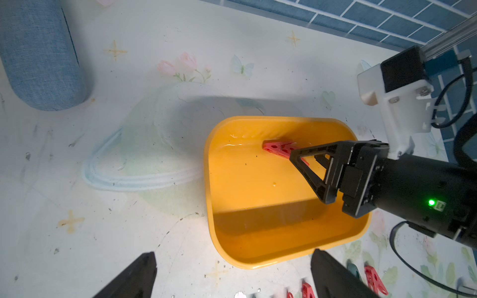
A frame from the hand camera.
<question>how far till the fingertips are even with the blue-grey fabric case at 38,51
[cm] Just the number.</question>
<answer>15</answer>
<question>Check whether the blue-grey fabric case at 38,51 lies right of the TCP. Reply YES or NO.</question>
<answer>NO.</answer>
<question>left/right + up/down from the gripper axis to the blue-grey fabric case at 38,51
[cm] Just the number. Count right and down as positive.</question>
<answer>(-21, -10)</answer>
